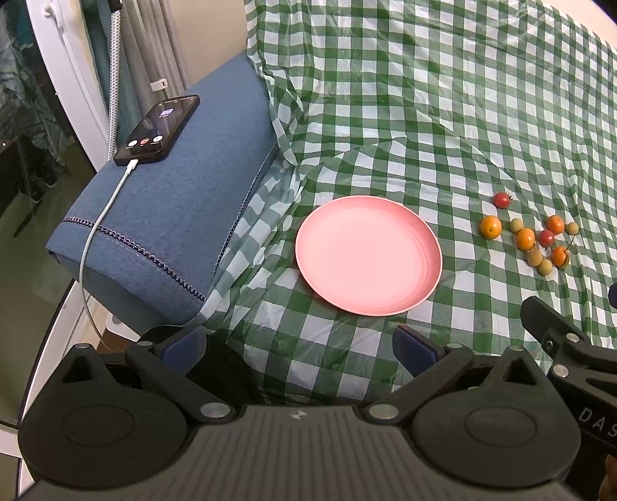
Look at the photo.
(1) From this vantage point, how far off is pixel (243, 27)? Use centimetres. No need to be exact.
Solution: 69 centimetres
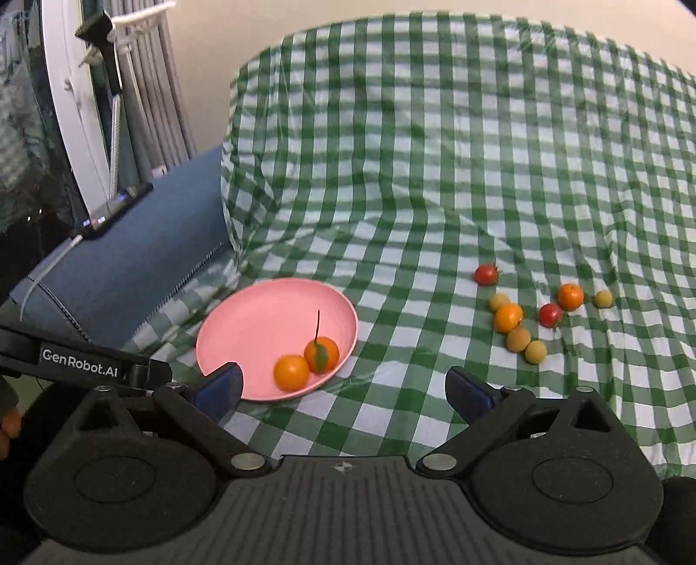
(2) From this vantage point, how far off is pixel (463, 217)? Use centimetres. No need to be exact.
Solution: 54 centimetres
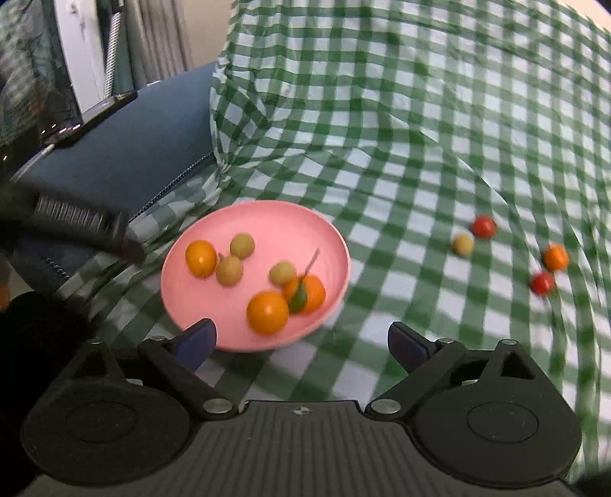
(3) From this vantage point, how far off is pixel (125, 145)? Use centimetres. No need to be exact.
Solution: 29 centimetres
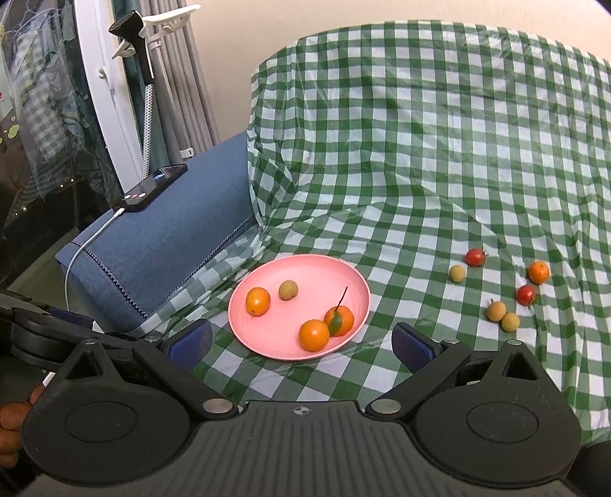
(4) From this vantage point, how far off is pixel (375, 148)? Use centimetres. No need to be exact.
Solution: 61 centimetres
